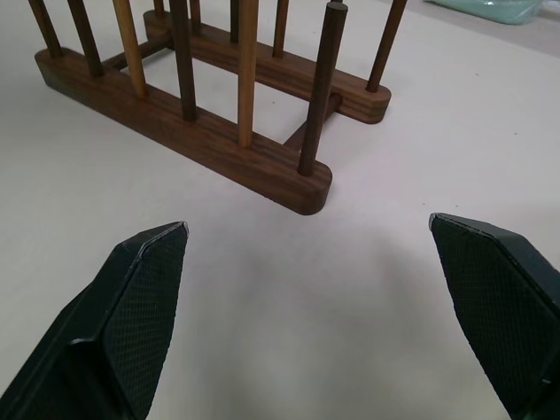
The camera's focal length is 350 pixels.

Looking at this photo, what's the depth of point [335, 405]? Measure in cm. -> 12.2 centimeters
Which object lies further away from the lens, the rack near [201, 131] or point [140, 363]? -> the rack near [201, 131]
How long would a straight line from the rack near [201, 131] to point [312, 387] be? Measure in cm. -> 13.8 centimeters
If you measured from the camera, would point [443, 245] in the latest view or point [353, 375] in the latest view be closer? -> point [443, 245] in the latest view
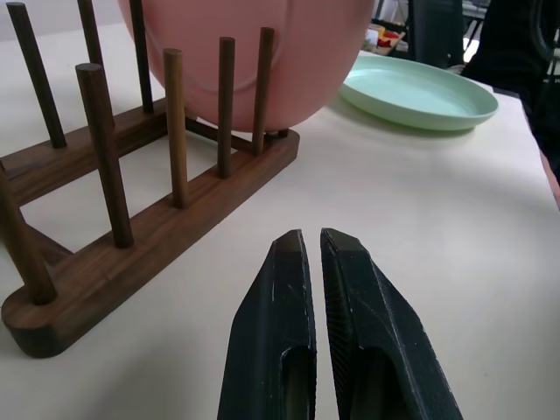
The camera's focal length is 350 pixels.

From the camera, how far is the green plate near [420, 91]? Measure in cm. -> 45.8 centimeters
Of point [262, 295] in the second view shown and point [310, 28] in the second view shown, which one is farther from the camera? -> point [310, 28] in the second view shown
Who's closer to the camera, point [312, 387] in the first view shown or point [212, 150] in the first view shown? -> point [312, 387] in the first view shown
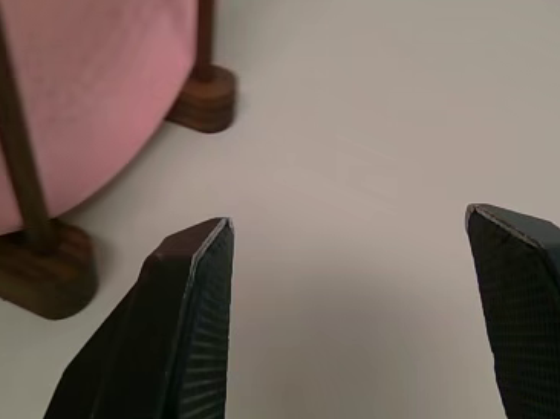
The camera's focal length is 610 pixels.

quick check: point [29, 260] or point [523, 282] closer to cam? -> point [523, 282]
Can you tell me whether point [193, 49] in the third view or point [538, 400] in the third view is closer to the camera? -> point [538, 400] in the third view
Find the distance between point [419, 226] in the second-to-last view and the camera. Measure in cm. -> 23.4 centimeters
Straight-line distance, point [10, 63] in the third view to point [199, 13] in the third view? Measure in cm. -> 9.9 centimeters
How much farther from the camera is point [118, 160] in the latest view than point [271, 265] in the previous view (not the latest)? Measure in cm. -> 13.5 centimeters
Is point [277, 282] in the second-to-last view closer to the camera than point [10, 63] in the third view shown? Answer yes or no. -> yes
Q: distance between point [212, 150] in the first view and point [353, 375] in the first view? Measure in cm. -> 12.8 centimeters
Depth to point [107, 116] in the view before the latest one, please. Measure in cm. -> 12.4 centimeters
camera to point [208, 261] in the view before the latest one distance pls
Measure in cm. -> 19.0 centimeters
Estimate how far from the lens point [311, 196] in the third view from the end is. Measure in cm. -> 17.1 centimeters
